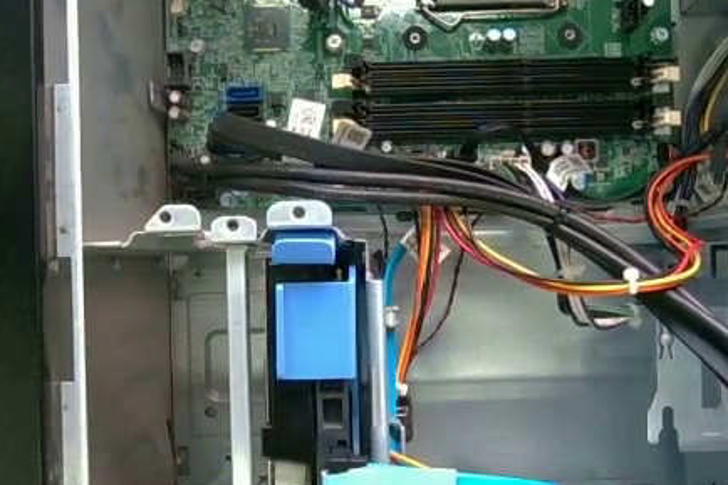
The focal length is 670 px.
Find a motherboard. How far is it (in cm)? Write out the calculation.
Location: (396, 0)
Edges: (166, 24), (671, 24)
Size in the image = 671 - 166 = 505 px
Actual size ≈ 24.6 cm
Distance from the camera = focal length × actual size / size in the image = 670 × 24.6 / 505 = 32.6 cm
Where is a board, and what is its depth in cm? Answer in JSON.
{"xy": [240, 29], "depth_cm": 32.1}
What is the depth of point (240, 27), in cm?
32.1
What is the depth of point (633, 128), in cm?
31.6
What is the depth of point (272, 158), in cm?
25.8
